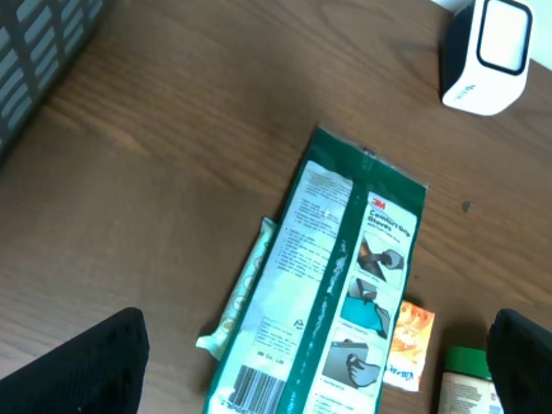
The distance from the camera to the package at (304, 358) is thirty-three centimetres.
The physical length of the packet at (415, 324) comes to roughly seven centimetres.
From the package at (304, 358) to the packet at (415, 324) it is twelve centimetres.
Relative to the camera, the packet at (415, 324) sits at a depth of thirty-nine centimetres.
